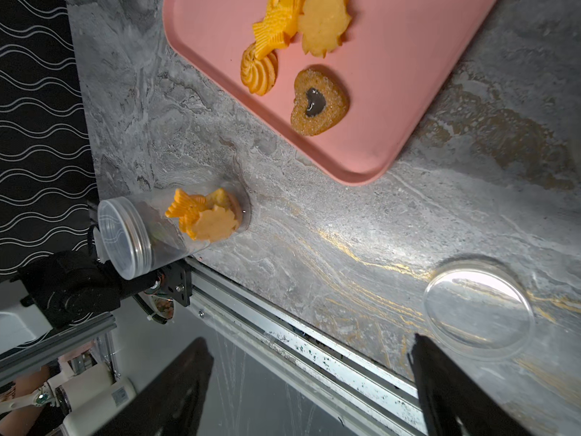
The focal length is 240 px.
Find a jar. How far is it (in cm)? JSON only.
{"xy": [146, 241], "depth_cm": 19.7}
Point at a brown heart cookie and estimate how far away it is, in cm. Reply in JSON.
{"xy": [320, 109], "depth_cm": 19.6}
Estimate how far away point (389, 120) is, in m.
0.18
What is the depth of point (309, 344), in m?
0.27
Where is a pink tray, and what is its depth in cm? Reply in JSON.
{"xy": [407, 40], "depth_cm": 16.3}
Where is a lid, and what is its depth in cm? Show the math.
Position in the image: (480, 317)
Endpoints: (435, 334), (520, 287)
Apparent span = √((520 − 435)² + (334 − 287)²) = 97 px
Physical span ≈ 6.8 cm
Depth = focal length × physical span / apparent span = 240 × 6.8 / 97 = 16.8 cm
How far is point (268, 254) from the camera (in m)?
0.28
